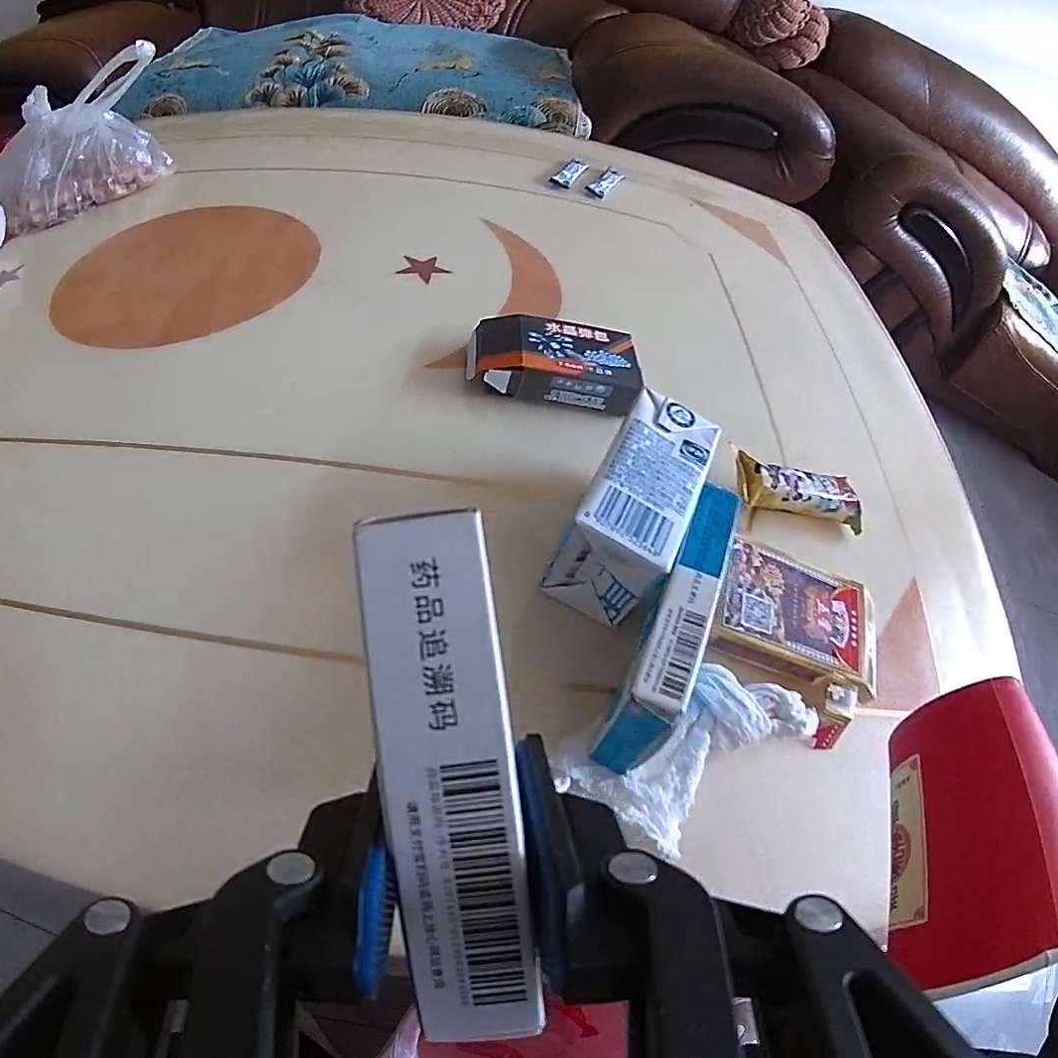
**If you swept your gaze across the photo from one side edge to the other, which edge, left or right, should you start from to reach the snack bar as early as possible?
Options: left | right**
right

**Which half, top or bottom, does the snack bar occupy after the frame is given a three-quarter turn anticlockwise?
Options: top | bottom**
bottom

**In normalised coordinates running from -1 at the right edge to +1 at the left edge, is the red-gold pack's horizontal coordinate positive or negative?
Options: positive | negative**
negative

